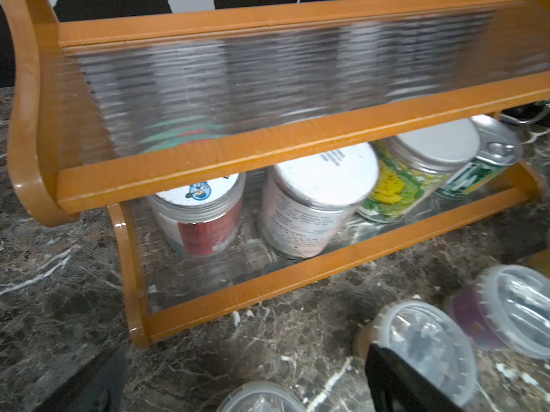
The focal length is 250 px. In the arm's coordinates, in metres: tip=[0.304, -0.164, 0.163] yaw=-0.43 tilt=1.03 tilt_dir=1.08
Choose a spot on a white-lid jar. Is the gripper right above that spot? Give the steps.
White-lid jar: pixel (196, 211)
Spot straight below the gripper: (230, 372)
Gap right in the image ≈ -0.031 m
Gap up in the image ≈ 0.091 m
Image right, in the arm's axes = (cos(yaw), sin(yaw)) = (cos(-0.43), sin(-0.43)) = (0.909, -0.417)
Image up, in the arm's axes = (-sin(yaw), cos(yaw)) = (0.417, 0.909)
Move = gap right * image right + gap up * image up = -0.031 * (0.909, -0.417) + 0.091 * (0.417, 0.909) = (0.010, 0.096) m
Target = tip + move = (0.304, -0.164) + (0.010, 0.096) = (0.314, -0.068) m
Length of the move = sqrt(0.010^2 + 0.096^2) = 0.097 m
Lined up (within 0.02 m)? 0.097 >= 0.02, so no
